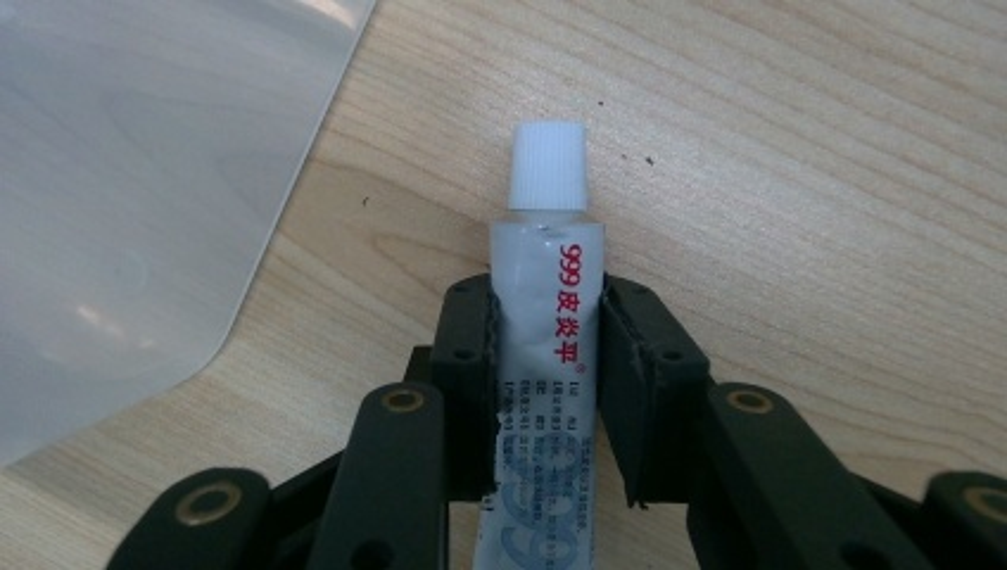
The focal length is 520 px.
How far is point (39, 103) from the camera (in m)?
0.115
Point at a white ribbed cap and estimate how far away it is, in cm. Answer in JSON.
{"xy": [547, 169], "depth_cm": 8.3}
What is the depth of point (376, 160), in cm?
11.3
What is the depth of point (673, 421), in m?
0.071
